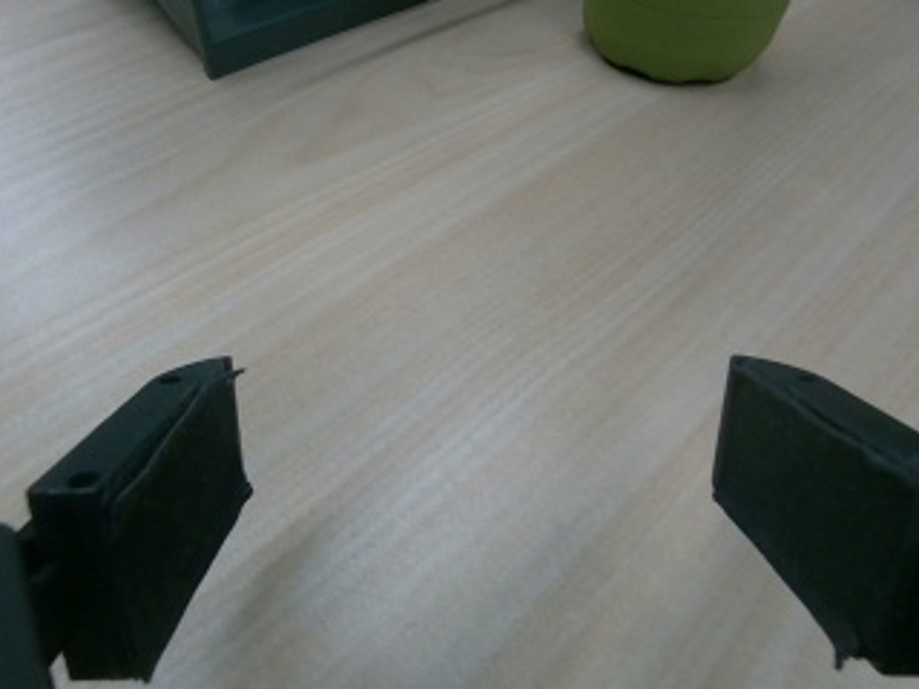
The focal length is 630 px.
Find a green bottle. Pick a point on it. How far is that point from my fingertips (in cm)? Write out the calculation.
Where the fingertips would meet: at (484, 386), depth: about 11.4 cm
Green bottle: at (687, 41), depth: about 21.0 cm
Ahead = object depth - fingertip depth = 21.0 - 11.4 = 9.6 cm
Right of the fingertips: about 7.7 cm
Down from the fingertips: about -11.0 cm
Total distance = sqrt(ahead^2 + right^2 + down^2) = sqrt(9.6^2 + 7.7^2 + (-11.0)^2) = 16.5 cm
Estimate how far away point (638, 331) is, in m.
0.155
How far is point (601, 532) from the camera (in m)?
0.124
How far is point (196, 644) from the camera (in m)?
0.108
